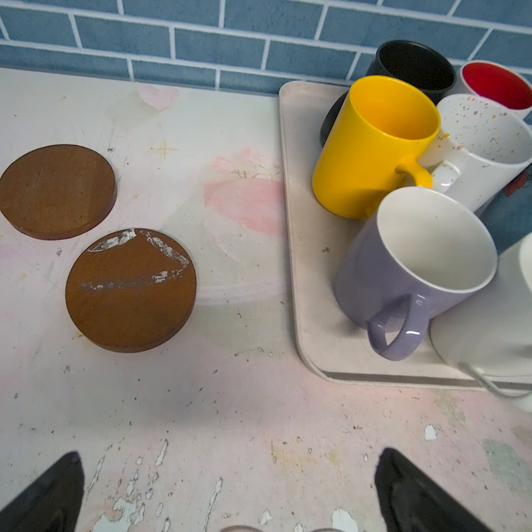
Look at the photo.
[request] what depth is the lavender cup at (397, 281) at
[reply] 20 cm
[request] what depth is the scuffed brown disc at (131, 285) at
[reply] 26 cm
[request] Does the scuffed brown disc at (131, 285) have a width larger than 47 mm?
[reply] yes
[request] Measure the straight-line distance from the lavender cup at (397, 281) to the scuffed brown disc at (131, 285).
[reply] 21 cm
